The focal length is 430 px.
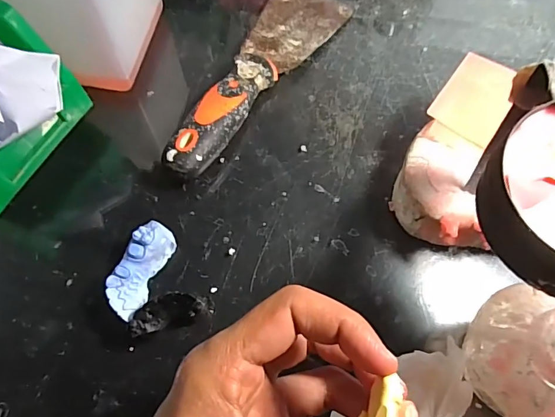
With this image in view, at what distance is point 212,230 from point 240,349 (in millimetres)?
147

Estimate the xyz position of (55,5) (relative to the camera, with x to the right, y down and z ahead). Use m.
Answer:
(-0.134, -0.120, 0.283)

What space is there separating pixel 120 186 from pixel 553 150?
30.7cm

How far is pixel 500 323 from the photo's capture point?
209 millimetres

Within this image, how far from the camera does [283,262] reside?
11.13 inches

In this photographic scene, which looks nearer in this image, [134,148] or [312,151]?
[312,151]

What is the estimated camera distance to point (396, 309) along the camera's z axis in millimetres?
266

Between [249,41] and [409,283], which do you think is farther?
[249,41]

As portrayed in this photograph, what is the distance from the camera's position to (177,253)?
0.937 feet

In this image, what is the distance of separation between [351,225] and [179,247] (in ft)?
0.38

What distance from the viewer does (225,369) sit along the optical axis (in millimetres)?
151

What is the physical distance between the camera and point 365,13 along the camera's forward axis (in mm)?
378

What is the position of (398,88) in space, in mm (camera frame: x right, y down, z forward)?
(93, -89, 344)

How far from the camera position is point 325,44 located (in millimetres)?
361

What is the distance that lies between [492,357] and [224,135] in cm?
21.0

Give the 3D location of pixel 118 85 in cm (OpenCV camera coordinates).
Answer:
(-11.4, -8.6, 33.1)

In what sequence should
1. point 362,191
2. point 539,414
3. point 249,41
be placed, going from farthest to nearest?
point 249,41 > point 362,191 > point 539,414

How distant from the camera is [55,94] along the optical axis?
0.27 meters

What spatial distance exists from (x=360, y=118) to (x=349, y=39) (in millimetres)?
75

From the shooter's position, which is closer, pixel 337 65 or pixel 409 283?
pixel 409 283

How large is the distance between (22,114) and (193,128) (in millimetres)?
98

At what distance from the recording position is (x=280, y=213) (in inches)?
11.72

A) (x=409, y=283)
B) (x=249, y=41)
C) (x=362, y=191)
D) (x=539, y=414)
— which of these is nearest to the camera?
(x=539, y=414)
